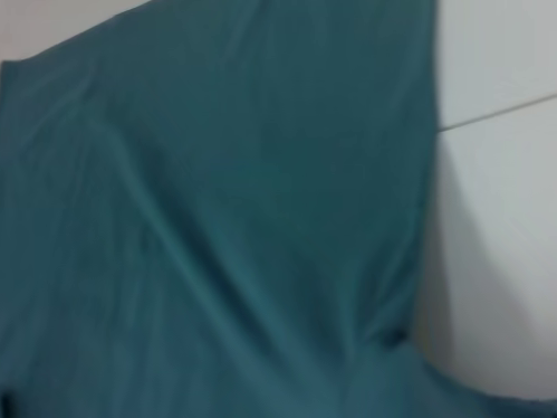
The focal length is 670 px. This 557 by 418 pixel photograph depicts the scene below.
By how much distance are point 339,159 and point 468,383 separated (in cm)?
17.3

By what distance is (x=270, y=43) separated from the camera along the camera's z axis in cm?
55.3

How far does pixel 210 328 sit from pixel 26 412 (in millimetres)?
167

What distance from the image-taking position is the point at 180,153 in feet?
1.796

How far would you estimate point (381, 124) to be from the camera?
44.5 centimetres

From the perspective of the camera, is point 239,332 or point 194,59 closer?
point 239,332

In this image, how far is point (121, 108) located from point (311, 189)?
0.840ft

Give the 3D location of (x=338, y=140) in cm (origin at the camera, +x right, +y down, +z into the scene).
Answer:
(4.1, -4.7, 46.0)

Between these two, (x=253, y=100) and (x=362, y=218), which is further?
(x=253, y=100)

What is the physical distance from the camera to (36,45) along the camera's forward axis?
0.803 m

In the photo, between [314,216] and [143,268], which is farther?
[143,268]

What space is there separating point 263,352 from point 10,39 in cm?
62.8

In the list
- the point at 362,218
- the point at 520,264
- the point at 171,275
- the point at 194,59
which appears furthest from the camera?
the point at 194,59

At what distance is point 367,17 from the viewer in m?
0.504

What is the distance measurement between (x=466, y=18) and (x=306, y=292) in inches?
8.34

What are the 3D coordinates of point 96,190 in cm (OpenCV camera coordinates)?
(-15.8, -1.6, 58.8)

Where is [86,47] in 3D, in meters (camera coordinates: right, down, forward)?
(-0.205, -0.173, 0.724)

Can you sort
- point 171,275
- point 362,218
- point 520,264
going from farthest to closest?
point 171,275 → point 362,218 → point 520,264

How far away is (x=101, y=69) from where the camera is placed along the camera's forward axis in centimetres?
68.3

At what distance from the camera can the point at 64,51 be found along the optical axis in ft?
2.454

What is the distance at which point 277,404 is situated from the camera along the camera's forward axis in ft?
1.256

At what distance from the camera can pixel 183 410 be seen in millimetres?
421

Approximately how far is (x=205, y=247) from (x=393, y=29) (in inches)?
8.04
